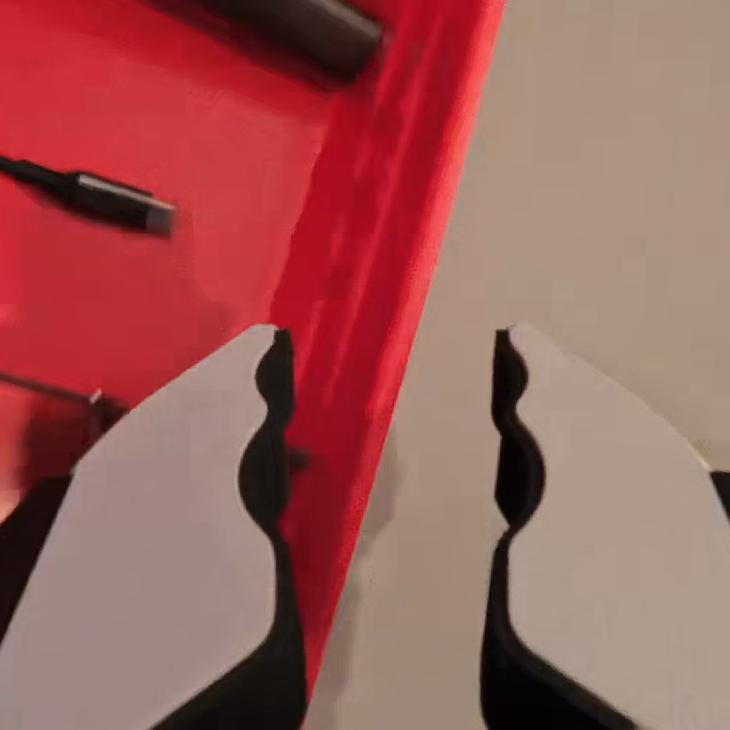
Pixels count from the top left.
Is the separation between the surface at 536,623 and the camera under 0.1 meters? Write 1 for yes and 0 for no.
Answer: 1
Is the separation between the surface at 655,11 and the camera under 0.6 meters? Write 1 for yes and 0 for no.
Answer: 1
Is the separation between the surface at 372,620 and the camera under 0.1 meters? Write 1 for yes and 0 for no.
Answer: 0
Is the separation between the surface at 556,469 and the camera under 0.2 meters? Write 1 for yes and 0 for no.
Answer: 1
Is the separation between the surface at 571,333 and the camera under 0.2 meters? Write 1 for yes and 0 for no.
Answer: 0
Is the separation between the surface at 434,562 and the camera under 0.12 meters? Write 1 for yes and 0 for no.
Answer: 0
